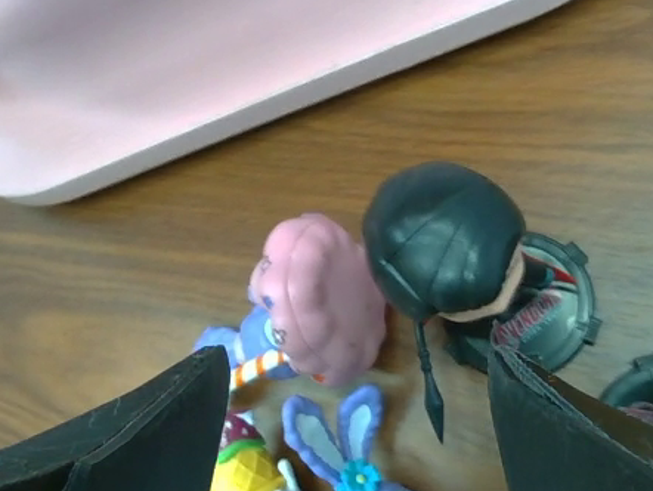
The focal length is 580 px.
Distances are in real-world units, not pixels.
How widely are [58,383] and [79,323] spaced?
0.103 ft

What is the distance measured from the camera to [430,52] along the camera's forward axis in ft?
0.754

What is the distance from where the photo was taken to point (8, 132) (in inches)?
12.15

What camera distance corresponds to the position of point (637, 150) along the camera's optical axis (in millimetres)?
204

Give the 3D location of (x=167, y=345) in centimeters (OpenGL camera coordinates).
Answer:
(-7.3, -4.6, -26.8)

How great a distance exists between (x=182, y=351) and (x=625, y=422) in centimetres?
20.8

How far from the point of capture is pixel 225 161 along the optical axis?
0.923 ft

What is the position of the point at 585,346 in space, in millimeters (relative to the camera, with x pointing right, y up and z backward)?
(90, -35, -194)

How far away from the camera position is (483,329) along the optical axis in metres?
0.201

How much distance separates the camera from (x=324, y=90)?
24.5cm

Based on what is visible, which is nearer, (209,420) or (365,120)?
(209,420)

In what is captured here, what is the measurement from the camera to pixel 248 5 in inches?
10.28

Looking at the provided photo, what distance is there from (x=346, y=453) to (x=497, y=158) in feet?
0.409

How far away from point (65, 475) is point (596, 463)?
0.070 metres

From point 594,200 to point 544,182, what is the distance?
0.019m

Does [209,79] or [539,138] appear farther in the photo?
[209,79]

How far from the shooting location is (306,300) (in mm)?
177

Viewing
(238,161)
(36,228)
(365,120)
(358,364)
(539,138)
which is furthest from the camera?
(36,228)

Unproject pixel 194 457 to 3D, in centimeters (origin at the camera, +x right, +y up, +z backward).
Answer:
(-2.7, -4.3, -11.8)

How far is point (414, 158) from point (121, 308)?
0.514 feet

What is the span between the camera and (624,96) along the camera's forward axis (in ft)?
0.694

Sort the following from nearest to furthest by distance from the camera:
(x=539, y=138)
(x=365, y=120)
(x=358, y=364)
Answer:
(x=358, y=364) < (x=539, y=138) < (x=365, y=120)

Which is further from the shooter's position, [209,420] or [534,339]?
[534,339]
